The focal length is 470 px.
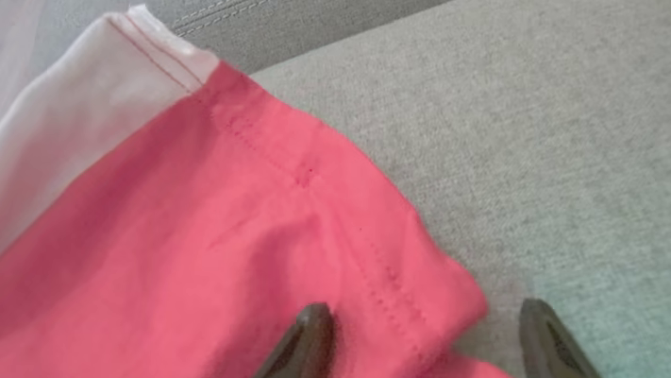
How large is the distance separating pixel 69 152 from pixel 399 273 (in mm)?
104

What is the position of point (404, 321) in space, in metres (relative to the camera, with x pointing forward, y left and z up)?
(0.094, -0.014, -0.027)

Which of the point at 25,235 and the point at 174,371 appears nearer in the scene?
the point at 174,371

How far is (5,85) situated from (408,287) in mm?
1435

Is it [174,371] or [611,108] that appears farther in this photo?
[611,108]

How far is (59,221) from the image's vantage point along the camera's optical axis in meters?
0.14

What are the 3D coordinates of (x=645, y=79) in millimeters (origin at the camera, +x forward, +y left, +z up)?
(131, -91, 33)

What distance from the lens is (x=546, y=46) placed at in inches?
6.14

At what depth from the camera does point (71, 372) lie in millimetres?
120

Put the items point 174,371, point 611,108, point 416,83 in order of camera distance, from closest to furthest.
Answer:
point 174,371
point 611,108
point 416,83

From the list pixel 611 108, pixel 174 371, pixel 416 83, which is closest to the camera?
pixel 174 371

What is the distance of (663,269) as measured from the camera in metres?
0.09

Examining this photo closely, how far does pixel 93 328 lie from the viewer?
127 millimetres

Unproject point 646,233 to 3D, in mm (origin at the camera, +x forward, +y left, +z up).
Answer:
(100, -73, -9)

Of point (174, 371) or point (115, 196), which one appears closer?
point (174, 371)

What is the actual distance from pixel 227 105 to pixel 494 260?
0.317ft

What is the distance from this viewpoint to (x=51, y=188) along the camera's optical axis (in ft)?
0.48

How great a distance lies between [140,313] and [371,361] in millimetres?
66

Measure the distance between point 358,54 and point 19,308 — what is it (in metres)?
0.14

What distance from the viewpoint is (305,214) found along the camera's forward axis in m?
0.13

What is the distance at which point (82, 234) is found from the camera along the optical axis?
143mm

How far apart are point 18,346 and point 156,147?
66 millimetres

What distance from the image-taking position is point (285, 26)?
356 mm
